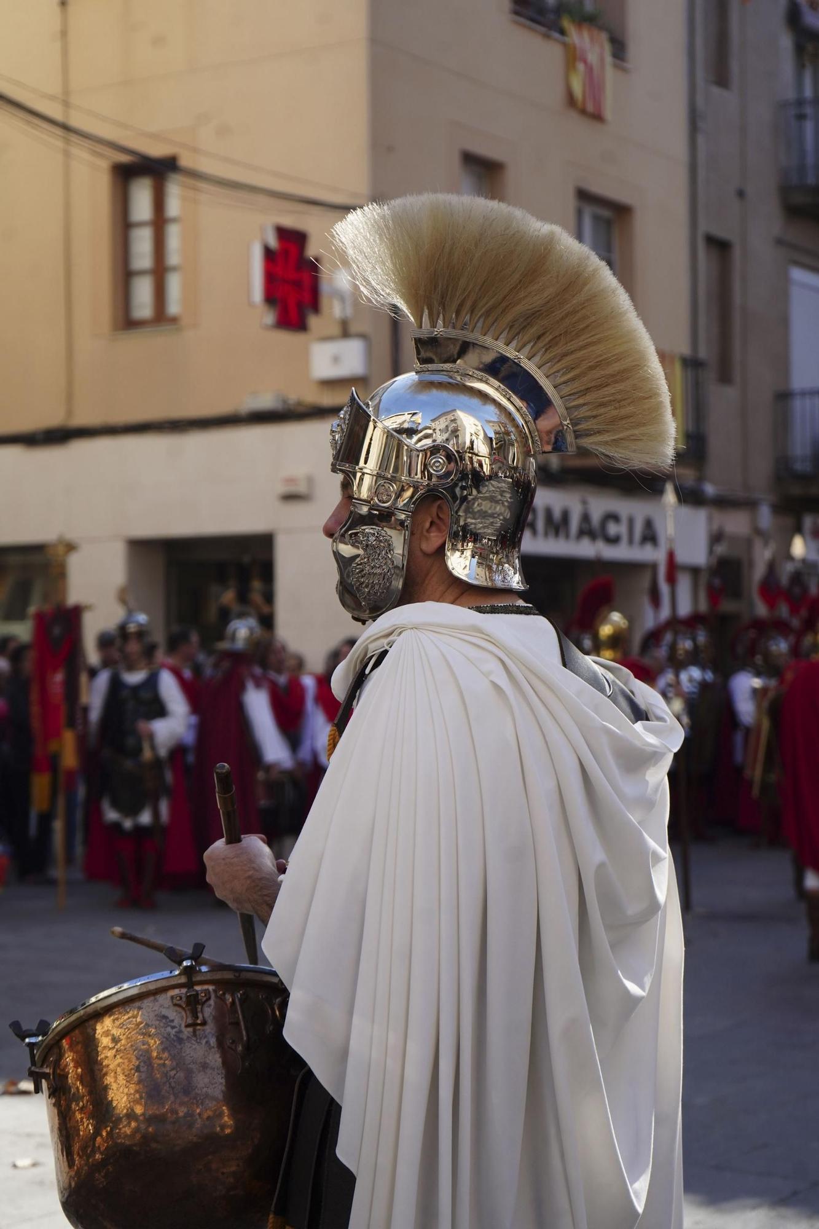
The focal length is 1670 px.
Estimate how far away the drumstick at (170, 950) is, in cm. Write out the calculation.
Endpoints: (110, 929), (232, 967)
True size: about 21.6 cm
Size in pixels = sqrt((232 - 110)^2 + (967 - 929)^2) = 128 px
Distance = focal length * true size / size in pixels = 1670 * 21.6 / 128 = 281.8 cm
